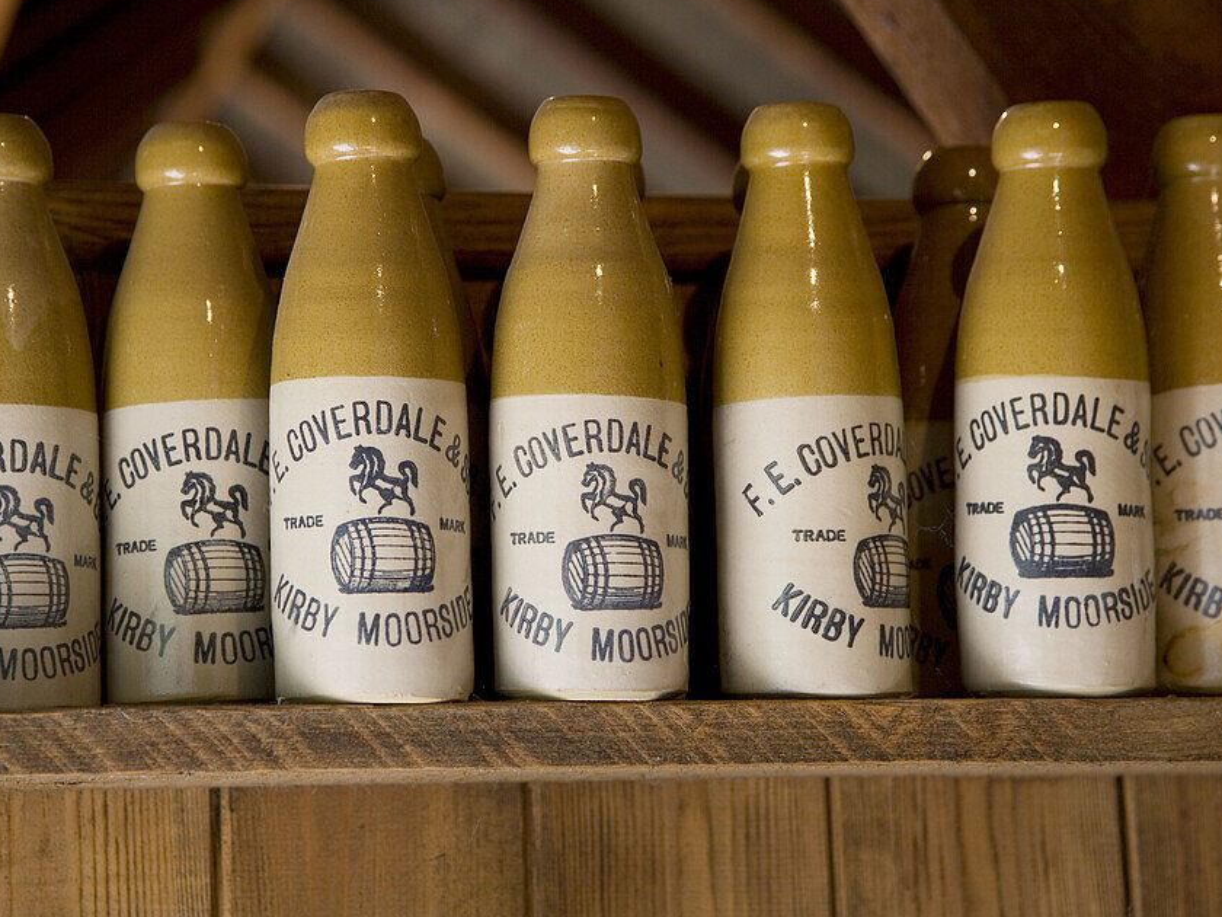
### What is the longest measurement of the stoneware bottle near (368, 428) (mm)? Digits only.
204

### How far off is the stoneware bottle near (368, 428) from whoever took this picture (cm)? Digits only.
78.1

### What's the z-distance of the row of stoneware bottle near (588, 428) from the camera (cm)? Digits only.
78.9

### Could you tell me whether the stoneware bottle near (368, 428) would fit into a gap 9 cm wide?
yep

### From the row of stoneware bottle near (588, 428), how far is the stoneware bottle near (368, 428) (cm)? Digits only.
7.4

